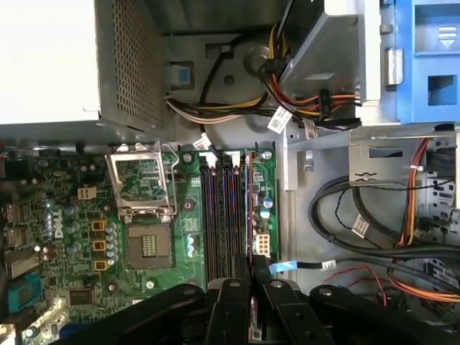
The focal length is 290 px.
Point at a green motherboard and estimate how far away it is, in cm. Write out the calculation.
Location: (104, 262)
Endpoints: (11, 251), (277, 241)
Span in the image = sqrt((277 - 11)^2 + (251 - 241)^2) = 266 px
Actual span ≈ 24.4 cm
Depth = focal length * actual span / span in the image = 290 * 24.4 / 266 = 26.6 cm
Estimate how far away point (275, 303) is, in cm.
9.7
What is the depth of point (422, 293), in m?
0.223
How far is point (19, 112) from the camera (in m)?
0.115
